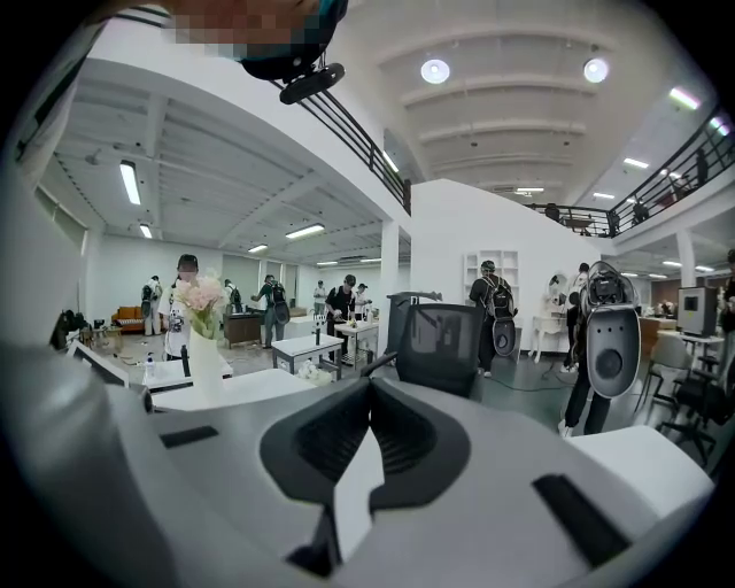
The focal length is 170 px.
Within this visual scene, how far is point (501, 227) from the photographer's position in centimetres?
280.5

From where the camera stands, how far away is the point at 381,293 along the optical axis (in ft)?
10.394

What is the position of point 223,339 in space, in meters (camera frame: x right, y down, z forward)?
(-3.798, 1.173, 3.599)

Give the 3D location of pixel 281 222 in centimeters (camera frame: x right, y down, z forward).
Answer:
(-212.4, -171.7, 370.8)

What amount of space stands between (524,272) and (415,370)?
3.133 meters

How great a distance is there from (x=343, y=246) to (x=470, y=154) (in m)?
5.824

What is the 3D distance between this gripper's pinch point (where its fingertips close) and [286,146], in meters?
2.061

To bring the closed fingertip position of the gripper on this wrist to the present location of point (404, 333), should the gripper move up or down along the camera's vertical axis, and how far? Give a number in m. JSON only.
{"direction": "down", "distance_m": 0.217}

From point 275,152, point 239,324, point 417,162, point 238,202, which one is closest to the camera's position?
point 275,152

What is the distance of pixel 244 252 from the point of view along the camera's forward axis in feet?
18.858

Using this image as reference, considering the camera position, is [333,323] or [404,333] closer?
[404,333]

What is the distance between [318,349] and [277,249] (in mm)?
5523

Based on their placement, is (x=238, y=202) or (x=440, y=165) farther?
(x=440, y=165)

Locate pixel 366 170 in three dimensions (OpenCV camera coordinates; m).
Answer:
(-0.059, -1.879, 2.311)

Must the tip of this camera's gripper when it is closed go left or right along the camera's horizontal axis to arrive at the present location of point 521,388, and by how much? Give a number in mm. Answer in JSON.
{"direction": "right", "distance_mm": 1949}

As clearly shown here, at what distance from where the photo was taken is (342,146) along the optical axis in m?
1.817

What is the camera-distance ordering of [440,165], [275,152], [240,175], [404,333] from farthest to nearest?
[440,165], [240,175], [275,152], [404,333]

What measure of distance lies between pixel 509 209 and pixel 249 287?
847.8cm

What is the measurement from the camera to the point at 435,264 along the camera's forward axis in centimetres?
353.6

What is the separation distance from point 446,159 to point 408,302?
6.457 meters

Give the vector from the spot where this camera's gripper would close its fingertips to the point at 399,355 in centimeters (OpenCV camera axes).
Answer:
(19.5, 35.7, 100.2)

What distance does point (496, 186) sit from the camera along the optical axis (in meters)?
5.889

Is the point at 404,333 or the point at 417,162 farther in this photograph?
the point at 417,162

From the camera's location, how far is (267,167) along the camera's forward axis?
182.0 cm

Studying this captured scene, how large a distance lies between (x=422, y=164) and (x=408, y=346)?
6.225 metres

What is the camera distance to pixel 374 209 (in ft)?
8.888

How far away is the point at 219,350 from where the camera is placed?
3.000 metres
